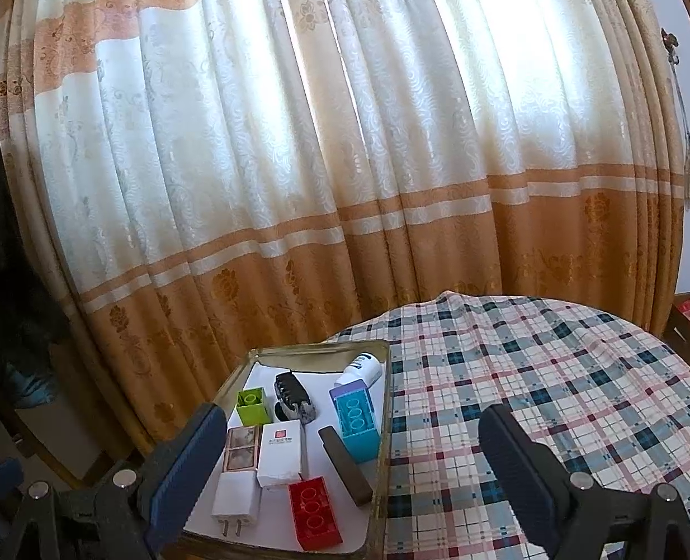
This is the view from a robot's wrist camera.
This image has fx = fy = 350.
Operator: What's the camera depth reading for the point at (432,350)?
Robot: 457 millimetres.
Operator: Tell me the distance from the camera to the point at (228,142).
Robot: 706 millimetres.
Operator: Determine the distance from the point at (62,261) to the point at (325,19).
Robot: 1005 millimetres.
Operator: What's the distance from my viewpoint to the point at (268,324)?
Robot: 884 millimetres.
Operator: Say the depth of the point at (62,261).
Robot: 820 millimetres.
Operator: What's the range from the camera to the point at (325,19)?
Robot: 577 millimetres.
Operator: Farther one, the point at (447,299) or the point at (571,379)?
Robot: The point at (447,299).
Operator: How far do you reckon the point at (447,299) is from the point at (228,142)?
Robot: 574 millimetres.
